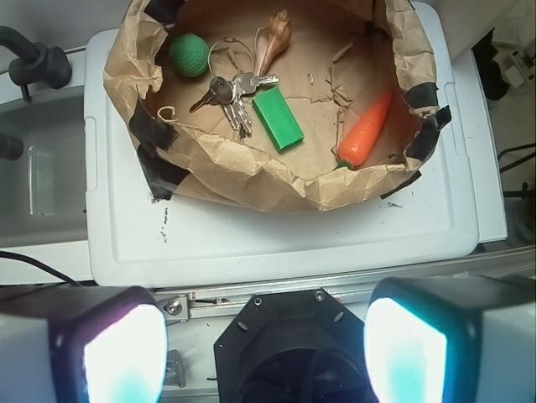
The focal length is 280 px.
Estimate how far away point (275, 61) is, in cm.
30.0
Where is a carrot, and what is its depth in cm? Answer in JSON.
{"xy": [367, 128], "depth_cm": 27.3}
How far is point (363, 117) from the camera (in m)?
0.280
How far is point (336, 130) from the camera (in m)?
0.295
